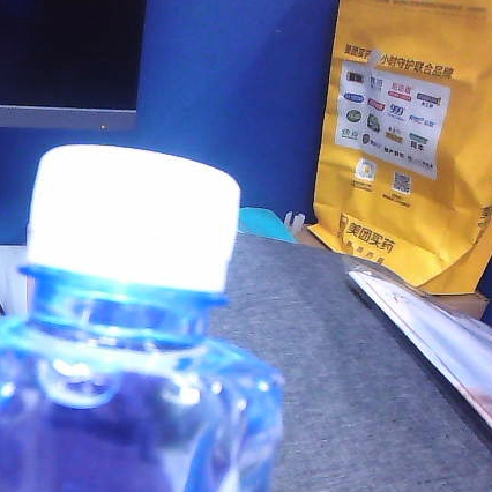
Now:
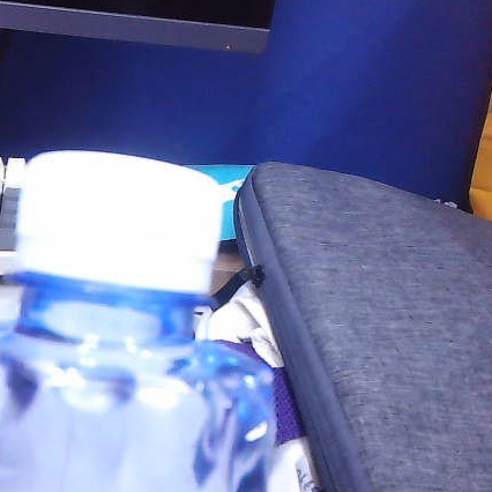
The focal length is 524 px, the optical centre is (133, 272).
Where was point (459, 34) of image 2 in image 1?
[293, 79]
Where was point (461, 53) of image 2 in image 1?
[297, 95]
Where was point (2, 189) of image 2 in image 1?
out of view
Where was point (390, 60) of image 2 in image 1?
[241, 104]
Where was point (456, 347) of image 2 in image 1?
[289, 389]
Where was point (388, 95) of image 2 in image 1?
[242, 132]
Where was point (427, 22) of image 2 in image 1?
[267, 71]
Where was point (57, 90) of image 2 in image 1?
out of view
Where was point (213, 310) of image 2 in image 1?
hidden
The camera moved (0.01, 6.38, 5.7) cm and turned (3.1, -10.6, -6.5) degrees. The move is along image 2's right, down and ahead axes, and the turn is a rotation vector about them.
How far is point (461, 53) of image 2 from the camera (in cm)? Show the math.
Same point in image 1: (297, 95)
Lens distortion: small
Without the rotation = (297, 95) rotated by (-3.1, 10.6, 6.5) degrees = (427, 139)
Parallax in y = 139 − 53 = 86 px
Pixels from centre = 139 − 272 = -133 px
Depth = (focal length × move down − pixels from centre × move ahead) / parallax = (524 × 6.38 − (-133) × 5.7) / 86 = (3343.12 − (-758.1)) / 86 = 4101.22 / 86 = 47.7 cm
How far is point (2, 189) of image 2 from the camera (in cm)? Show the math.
Same point in image 1: out of view, so can't triangulate
Estimated depth ≈ 43.8 cm
